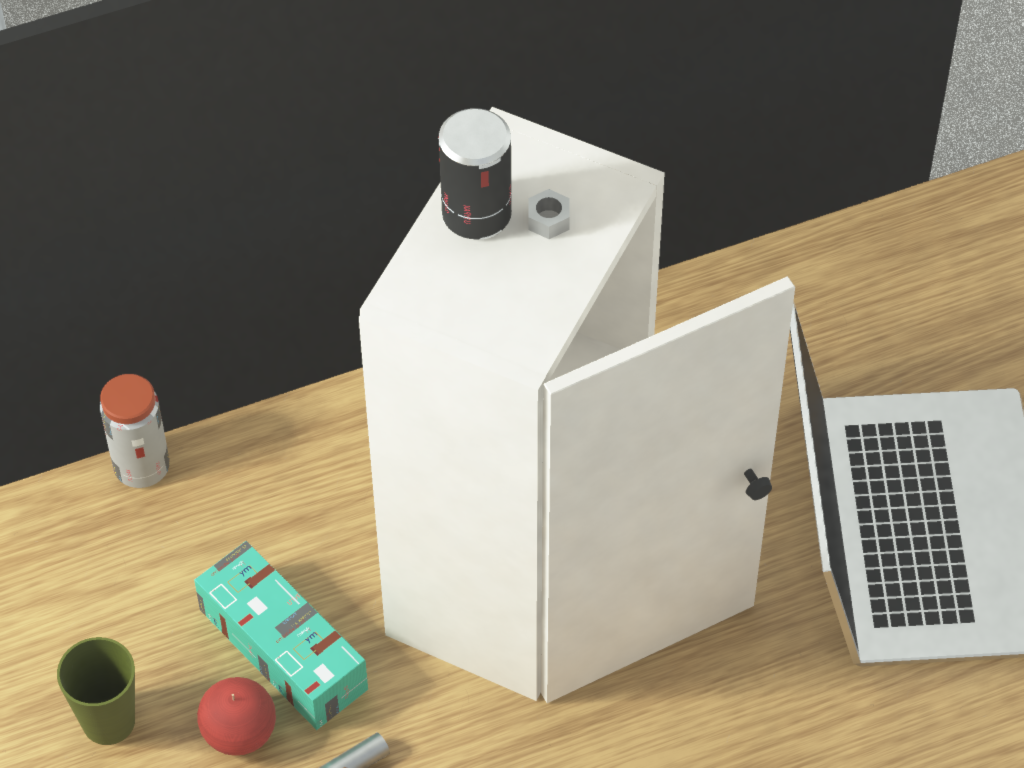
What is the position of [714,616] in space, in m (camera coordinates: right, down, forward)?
(0.221, 0.254, 3.213)

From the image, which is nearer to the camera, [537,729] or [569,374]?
[569,374]

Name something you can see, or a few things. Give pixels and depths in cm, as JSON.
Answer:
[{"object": "box", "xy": [281, 635], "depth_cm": 314.9}, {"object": "cup", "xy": [100, 688], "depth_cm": 316.4}]

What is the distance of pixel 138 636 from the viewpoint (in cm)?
322.8

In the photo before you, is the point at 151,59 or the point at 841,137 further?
the point at 841,137

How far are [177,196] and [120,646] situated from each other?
2.045ft

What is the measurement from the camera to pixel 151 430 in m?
3.246

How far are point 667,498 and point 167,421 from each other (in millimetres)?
1078

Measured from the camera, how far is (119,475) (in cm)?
332.0

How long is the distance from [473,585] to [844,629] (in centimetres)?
40.7

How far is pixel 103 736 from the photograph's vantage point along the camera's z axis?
10.273 feet

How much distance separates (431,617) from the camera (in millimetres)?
3140

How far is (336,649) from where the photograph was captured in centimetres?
313.9

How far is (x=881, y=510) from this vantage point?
329.7 cm

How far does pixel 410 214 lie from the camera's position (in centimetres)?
367.4

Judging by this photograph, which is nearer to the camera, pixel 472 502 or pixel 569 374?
pixel 569 374

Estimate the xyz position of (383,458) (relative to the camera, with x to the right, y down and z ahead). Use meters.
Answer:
(-0.127, 0.074, 2.911)

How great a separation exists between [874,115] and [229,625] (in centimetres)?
122.3
